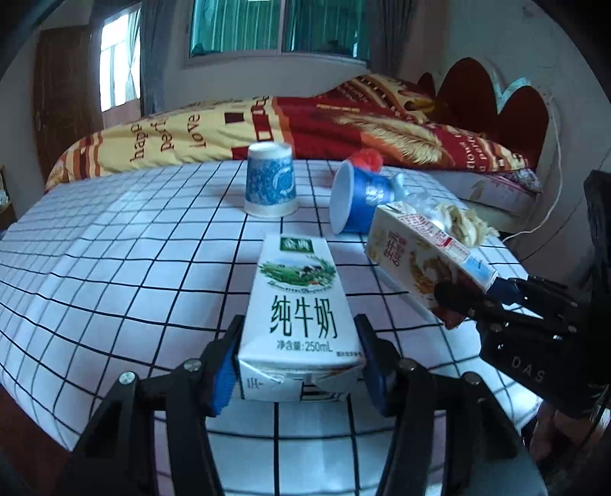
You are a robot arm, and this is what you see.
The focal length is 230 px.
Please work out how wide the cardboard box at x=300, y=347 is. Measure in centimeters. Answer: roughly 5.1 centimeters
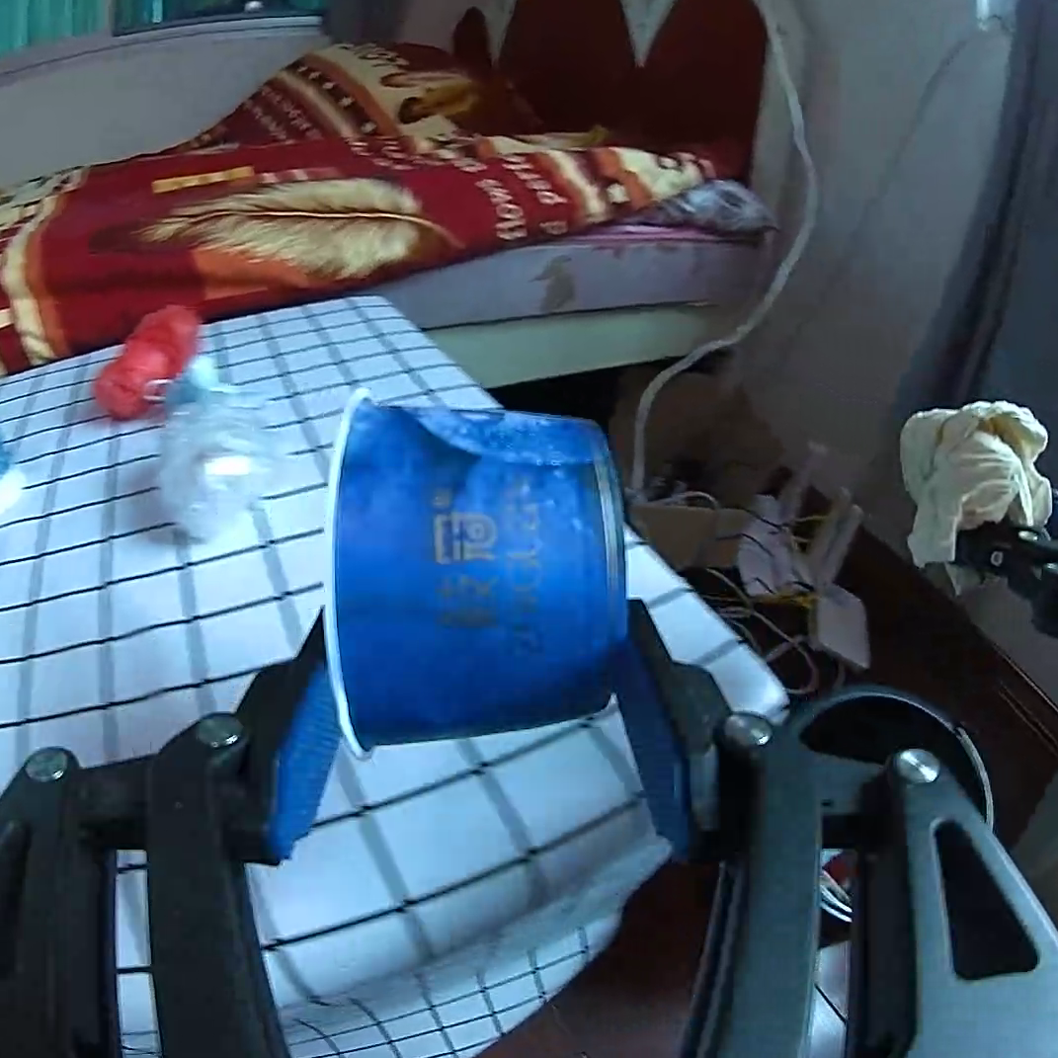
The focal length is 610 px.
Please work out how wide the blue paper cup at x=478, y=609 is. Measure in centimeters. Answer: roughly 5.1 centimeters
